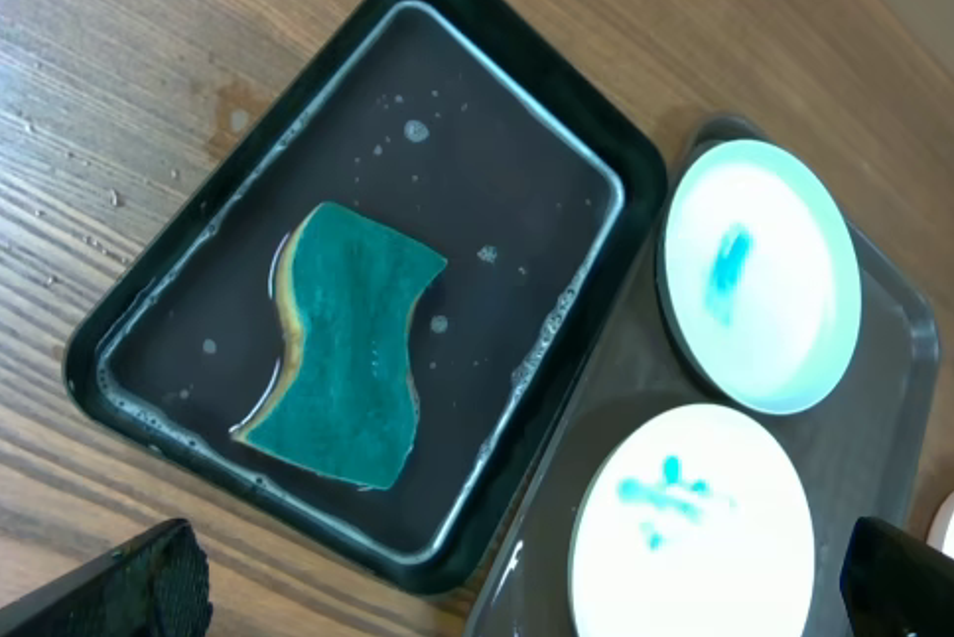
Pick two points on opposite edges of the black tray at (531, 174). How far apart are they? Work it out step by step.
Physical size ≈ 26.8 cm
Edges: (248, 499), (514, 13)
Size in pixels = sqrt((514 - 248)^2 + (499 - 13)^2) = 554 px
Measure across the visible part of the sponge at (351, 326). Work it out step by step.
Physical size ≈ 11.2 cm
Edges: (315, 472), (378, 223)
Size in pixels = sqrt((378 - 315)^2 + (472 - 223)^2) = 257 px
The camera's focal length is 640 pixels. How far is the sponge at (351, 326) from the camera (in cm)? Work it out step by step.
Depth = focal length * physical size / size in pixels = 640 * 11.2 / 257 = 27.9 cm
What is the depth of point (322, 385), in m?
0.269
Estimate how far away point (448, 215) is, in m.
0.335
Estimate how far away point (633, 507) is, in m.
0.367
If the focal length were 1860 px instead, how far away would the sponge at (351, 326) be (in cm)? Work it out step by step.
Depth = focal length * physical size / size in pixels = 1860 * 11.2 / 257 = 81.1 cm
